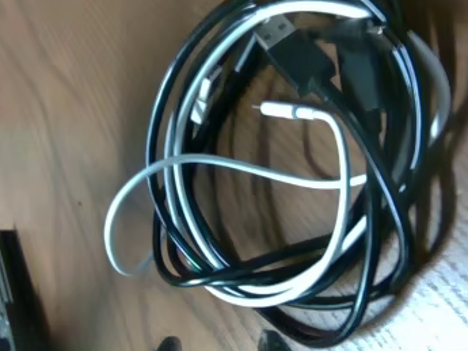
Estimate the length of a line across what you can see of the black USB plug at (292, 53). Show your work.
True size ~ 1.3 cm
Edges: (277, 67), (309, 40)
Apparent size = sqrt((309 - 277)**2 + (67 - 40)**2) = 42 px
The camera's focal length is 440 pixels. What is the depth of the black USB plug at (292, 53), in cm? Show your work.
Depth = focal length * true size / apparent size = 440 * 1.3 / 42 = 13.6 cm
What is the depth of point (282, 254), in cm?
16.1
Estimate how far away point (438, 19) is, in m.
0.134
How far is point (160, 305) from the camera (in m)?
0.254
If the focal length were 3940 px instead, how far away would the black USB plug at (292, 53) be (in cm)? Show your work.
Depth = focal length * true size / apparent size = 3940 * 1.3 / 42 = 122.0 cm
